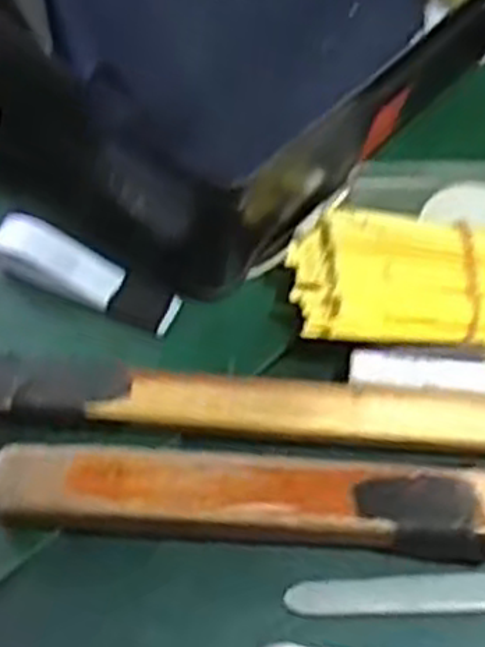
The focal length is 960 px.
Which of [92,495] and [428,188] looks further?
[428,188]

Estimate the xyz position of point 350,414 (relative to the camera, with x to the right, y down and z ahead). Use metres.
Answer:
(0.042, 0.035, 0.369)

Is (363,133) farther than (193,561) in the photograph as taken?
Yes

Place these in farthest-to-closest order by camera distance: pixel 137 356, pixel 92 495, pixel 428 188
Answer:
pixel 428 188 → pixel 137 356 → pixel 92 495

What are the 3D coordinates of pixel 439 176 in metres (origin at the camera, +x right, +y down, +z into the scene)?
(0.092, -0.068, 0.459)

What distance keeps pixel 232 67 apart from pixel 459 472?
0.189 meters

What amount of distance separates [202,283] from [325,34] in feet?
0.414

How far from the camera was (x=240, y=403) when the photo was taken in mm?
366

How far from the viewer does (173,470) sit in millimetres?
344

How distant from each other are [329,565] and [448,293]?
0.400 ft

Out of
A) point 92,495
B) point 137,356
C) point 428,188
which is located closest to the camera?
point 92,495

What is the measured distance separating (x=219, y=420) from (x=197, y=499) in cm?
3.6

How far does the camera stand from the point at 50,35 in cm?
37.8

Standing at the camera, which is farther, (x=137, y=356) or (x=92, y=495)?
(x=137, y=356)

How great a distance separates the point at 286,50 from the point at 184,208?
9.1cm

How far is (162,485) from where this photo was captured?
338 millimetres

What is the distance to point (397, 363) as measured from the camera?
1.261 feet

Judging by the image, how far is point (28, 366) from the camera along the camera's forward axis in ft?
1.207

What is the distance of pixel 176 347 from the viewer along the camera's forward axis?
0.392 m

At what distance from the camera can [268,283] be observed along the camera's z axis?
41.7 cm

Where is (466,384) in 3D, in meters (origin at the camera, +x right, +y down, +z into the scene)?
(0.089, 0.024, 0.383)

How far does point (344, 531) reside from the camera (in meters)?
0.337

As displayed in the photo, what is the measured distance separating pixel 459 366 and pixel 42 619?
190 millimetres
